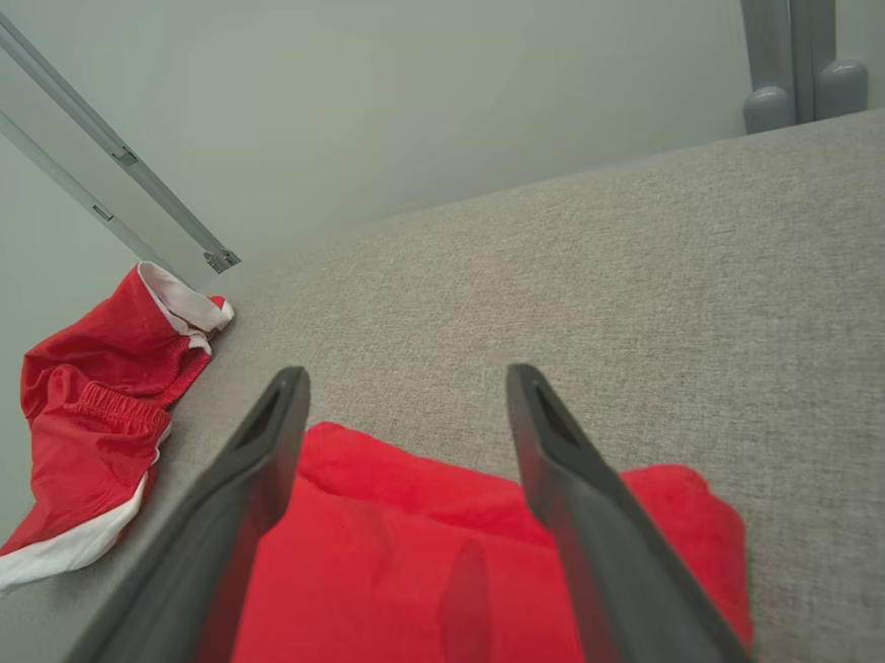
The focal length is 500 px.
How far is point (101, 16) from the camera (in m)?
0.65
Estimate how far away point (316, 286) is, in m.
0.40
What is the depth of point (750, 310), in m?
0.18
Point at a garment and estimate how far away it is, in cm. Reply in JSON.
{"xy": [116, 365], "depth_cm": 38.4}
